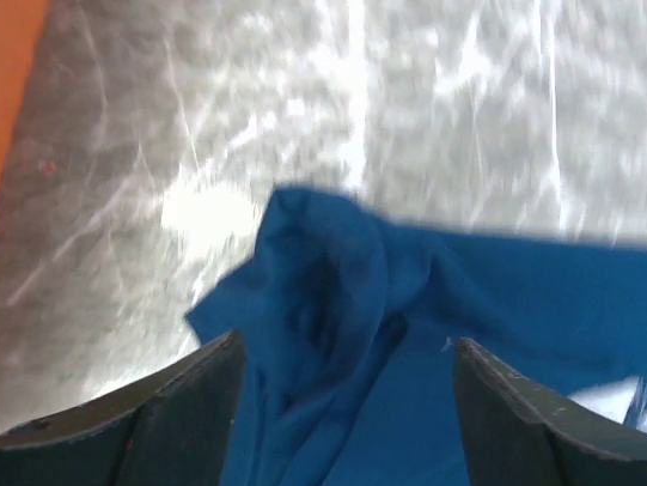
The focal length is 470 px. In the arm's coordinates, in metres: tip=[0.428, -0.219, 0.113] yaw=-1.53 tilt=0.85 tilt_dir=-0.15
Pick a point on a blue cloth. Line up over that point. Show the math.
Blue cloth: pixel (351, 302)
Spot straight below the gripper: (319, 317)
Error right in the picture ≈ 0.012 m
Error up in the picture ≈ 0.009 m
Picture right, in the arm's axes = (cos(yaw), sin(yaw)) = (cos(-1.53), sin(-1.53)) = (0.041, -0.999)
Picture up, in the arm's axes = (-sin(yaw), cos(yaw)) = (0.999, 0.041)
Move = error right × picture right + error up × picture up = 0.012 × (0.041, -0.999) + 0.009 × (0.999, 0.041) = (0.009, -0.012) m
New position = tip + move = (0.428, -0.219) + (0.009, -0.012) = (0.437, -0.231) m
Length of the move = √(0.009² + (-0.012)²) = 0.015 m
Lined up before moving (within 0.02 m)? 0.015 < 0.02, so yes
